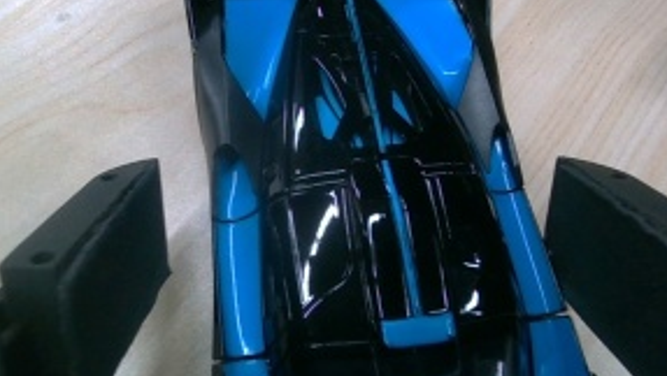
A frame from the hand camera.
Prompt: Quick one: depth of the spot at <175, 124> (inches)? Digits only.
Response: 4.9

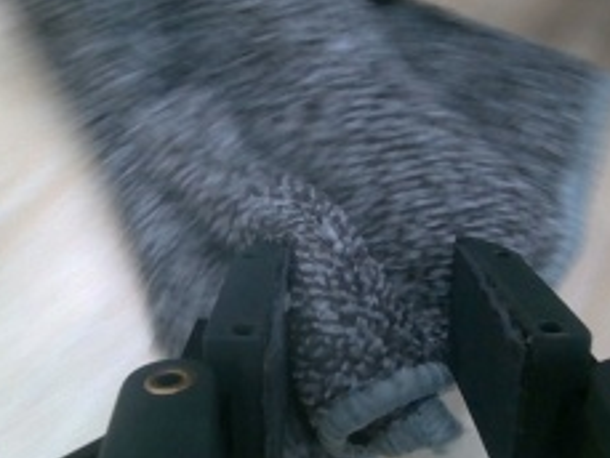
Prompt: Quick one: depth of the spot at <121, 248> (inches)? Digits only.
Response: 4.8

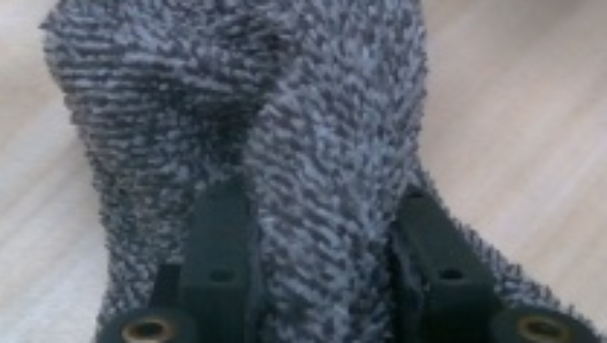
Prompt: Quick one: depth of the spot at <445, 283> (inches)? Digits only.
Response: 2.8

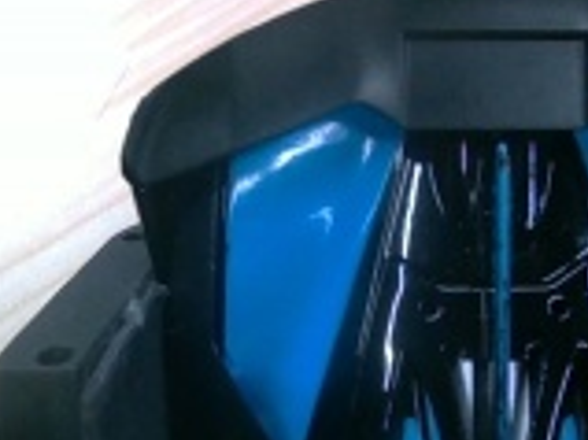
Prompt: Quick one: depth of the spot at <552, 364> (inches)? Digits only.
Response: 2.7

